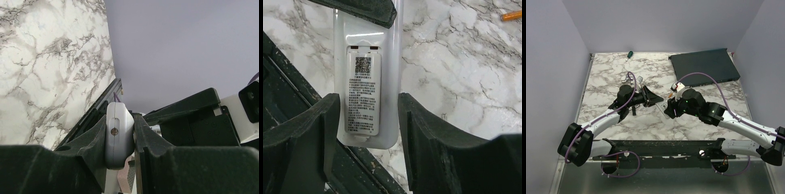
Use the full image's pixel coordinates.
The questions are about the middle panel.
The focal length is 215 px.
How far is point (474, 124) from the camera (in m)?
0.31
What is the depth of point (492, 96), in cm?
30.6
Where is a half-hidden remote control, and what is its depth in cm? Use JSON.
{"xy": [364, 74], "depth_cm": 14.4}
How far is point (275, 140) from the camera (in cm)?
7.0
